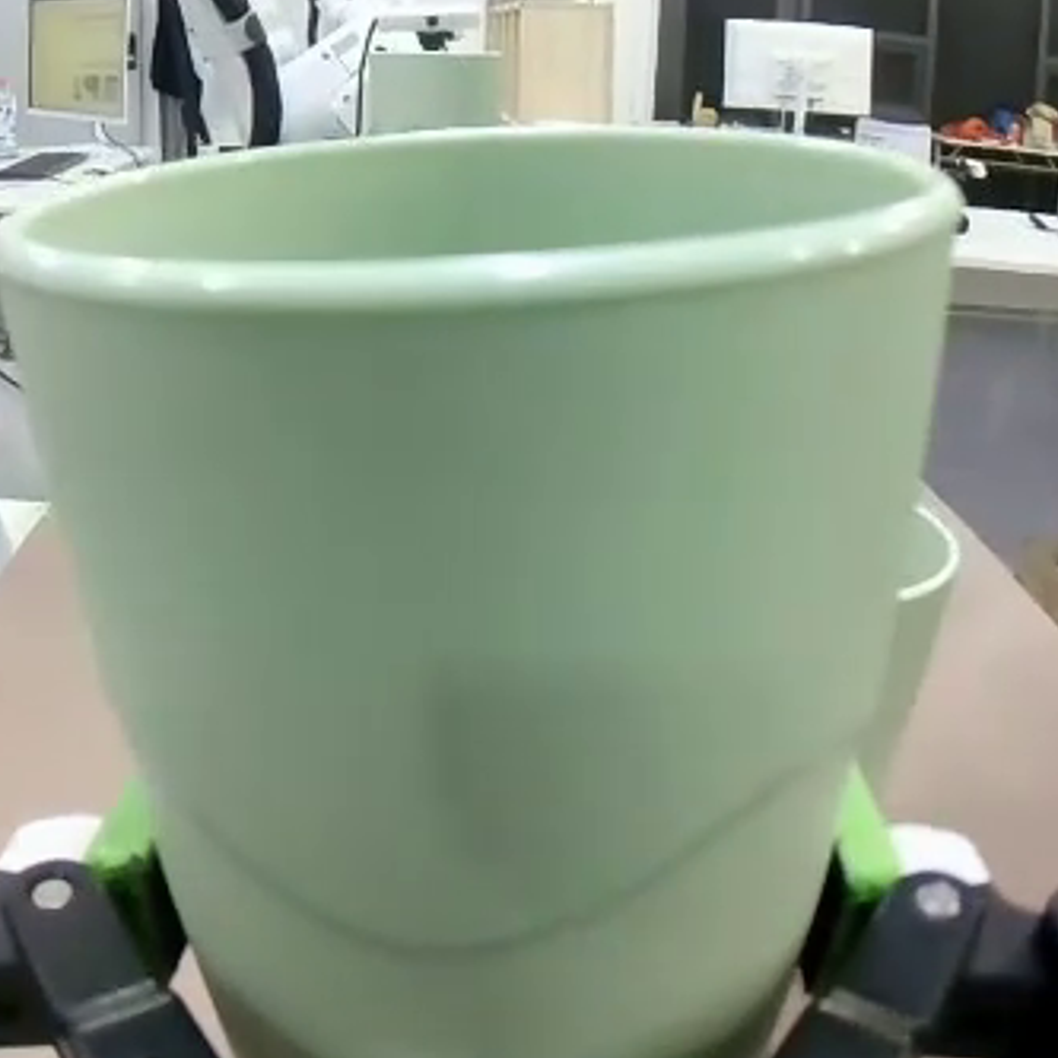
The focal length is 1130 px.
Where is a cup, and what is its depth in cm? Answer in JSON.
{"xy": [474, 452], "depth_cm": 6.2}
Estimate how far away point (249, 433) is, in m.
0.064
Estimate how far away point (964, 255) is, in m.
1.663
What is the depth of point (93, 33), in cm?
345.5
